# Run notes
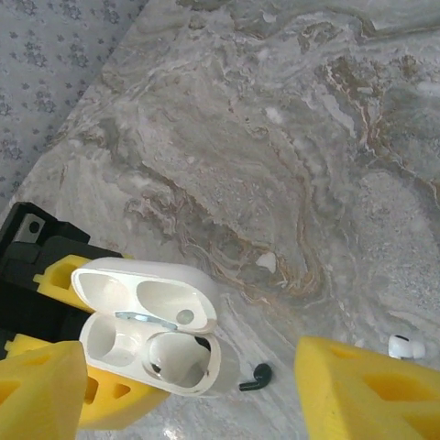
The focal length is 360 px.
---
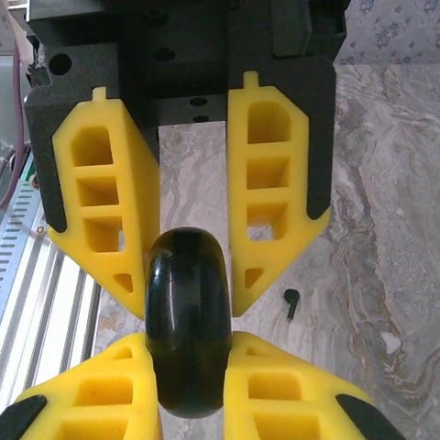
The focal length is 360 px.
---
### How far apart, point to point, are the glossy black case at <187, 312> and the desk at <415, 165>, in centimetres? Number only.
54.5

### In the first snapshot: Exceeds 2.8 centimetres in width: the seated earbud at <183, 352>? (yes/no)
no

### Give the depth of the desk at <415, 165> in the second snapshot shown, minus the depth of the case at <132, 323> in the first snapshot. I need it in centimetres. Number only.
37.5

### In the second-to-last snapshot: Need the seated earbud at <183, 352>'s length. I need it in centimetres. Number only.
2.3

